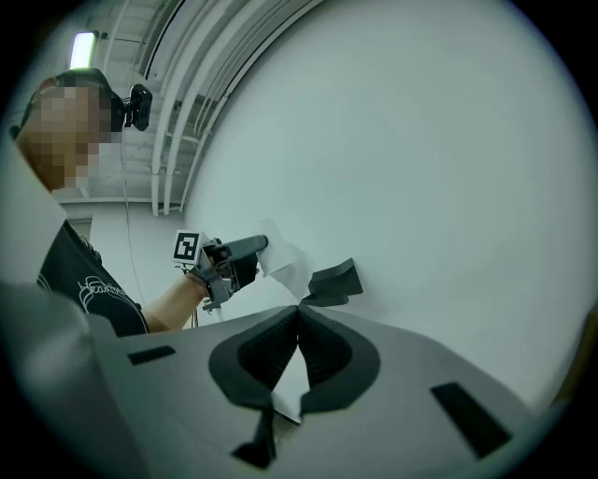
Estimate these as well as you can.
Prompt: the camera and the roll @ (279, 260) more than 6 in apart?
(A) Yes (B) No
Response: (A)

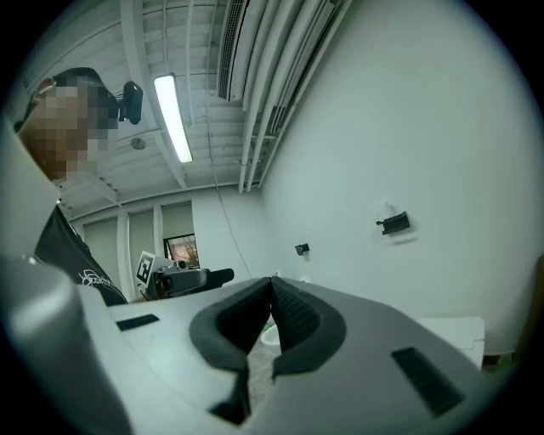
Prompt: the camera and point (291, 269) more than 200 in apart?
(A) No (B) Yes
Response: (A)

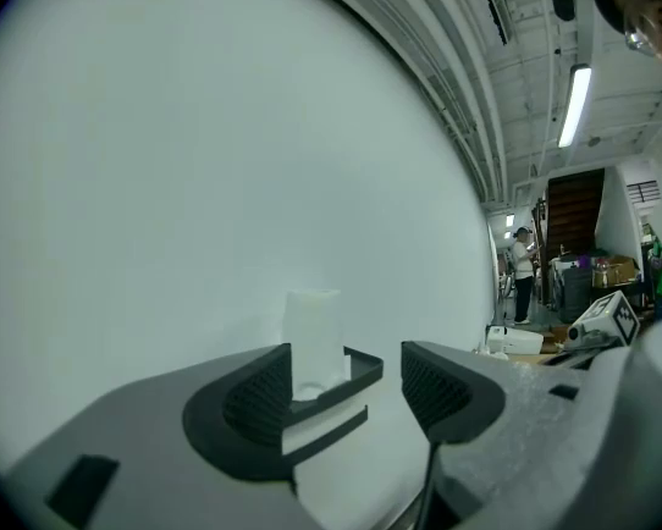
Prompt: the camera and the holder @ (359, 366) more than 6 in apart?
(A) No (B) Yes
Response: (B)

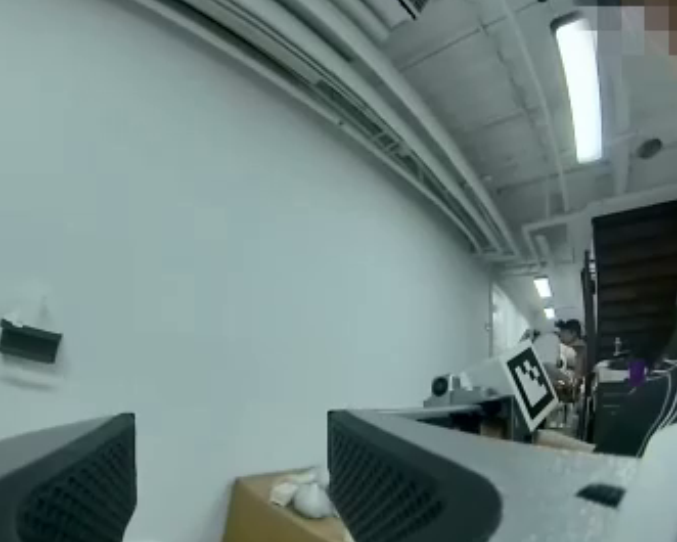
Prompt: the camera and point (172, 244) more than 15 in apart?
(A) No (B) Yes
Response: (B)

